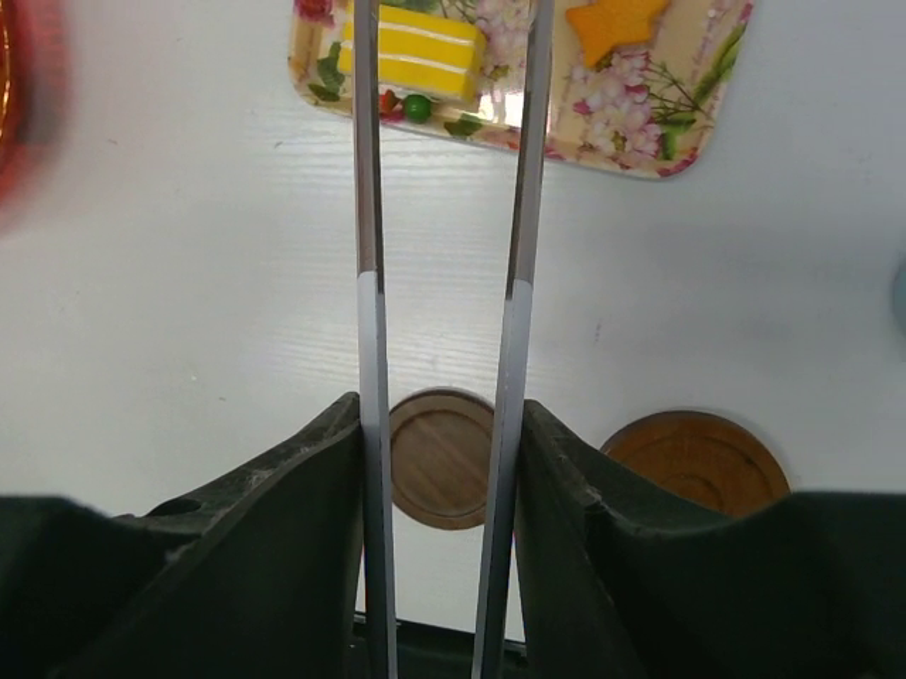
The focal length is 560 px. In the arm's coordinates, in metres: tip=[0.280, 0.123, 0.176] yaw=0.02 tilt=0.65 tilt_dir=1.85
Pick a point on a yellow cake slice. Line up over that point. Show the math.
Yellow cake slice: at (429, 55)
Spot straight below the gripper: (502, 298)
Gap right in the picture ≈ -0.035 m
Gap up in the picture ≈ 0.119 m
Picture right, in the arm's axes = (cos(yaw), sin(yaw)) = (cos(0.02), sin(0.02)) = (1.000, 0.020)
Picture up, in the arm's axes = (-sin(yaw), cos(yaw)) = (-0.020, 1.000)
Move = gap right × picture right + gap up × picture up = -0.035 × (1.000, 0.020) + 0.119 × (-0.020, 1.000) = (-0.037, 0.118) m
New position = tip + move = (0.280, 0.123) + (-0.037, 0.118) = (0.243, 0.241) m
Distance to move = √((-0.037)² + 0.118²) = 0.124 m
Lined up before the move (within 0.02 m)? 0.124 ≥ 0.02, so no
